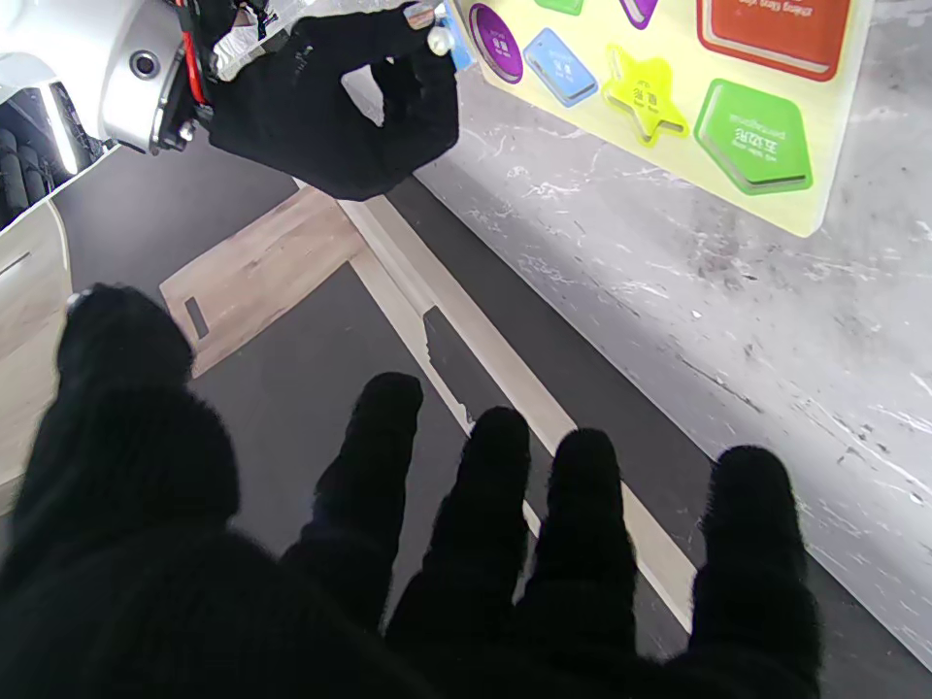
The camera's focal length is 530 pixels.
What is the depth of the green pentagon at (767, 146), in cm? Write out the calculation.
Real span ≈ 4.4 cm
Edge pixels: (696, 124), (810, 160)
Span in the image = √((810 - 696)² + (160 - 124)²) = 120 px
Depth = focal length · real span / span in the image = 530 · 4.4 / 120 = 19.4 cm
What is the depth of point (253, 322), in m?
0.751
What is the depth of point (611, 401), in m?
0.531
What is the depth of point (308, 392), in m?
0.670
